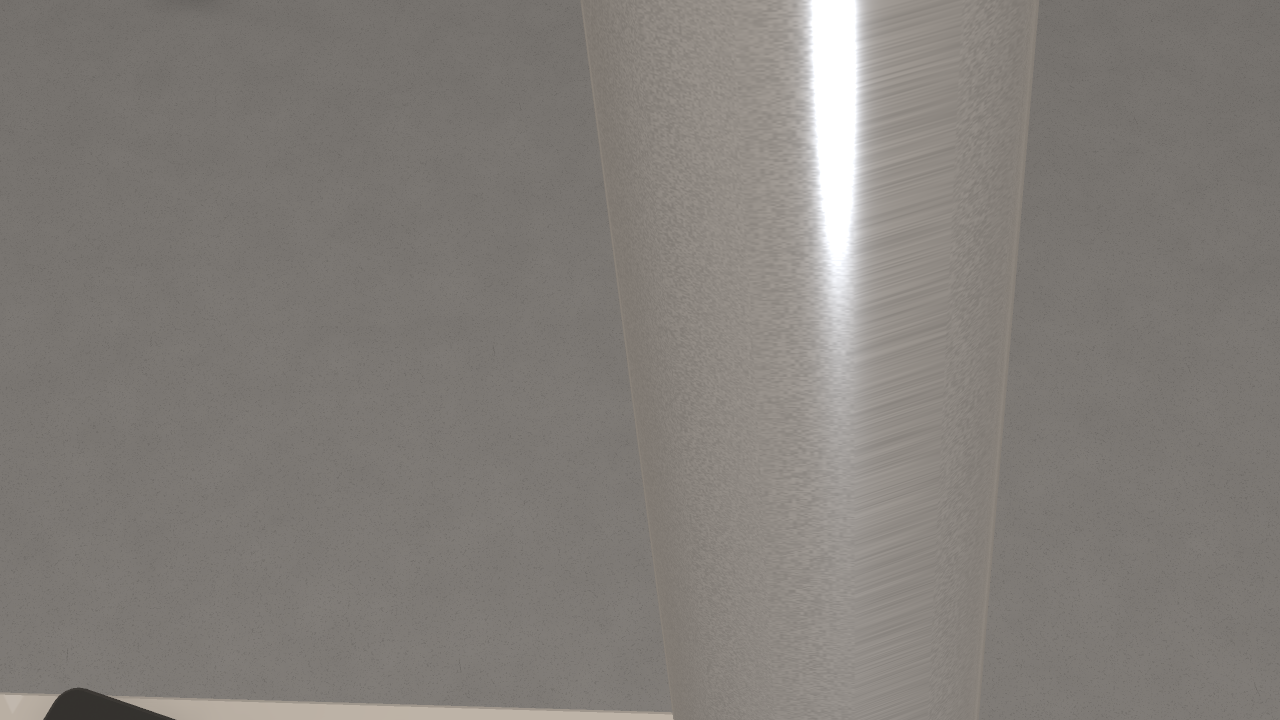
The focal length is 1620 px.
3D dist pixel 1274,556 to pixel 340,347 = 100.8 centimeters
pixel 98,696 depth value = 73.9 centimeters
depth reading for pixel 699,84 = 24.6 centimeters
more remote of pixel 992,202 and pixel 1274,556 = Pixel 1274,556
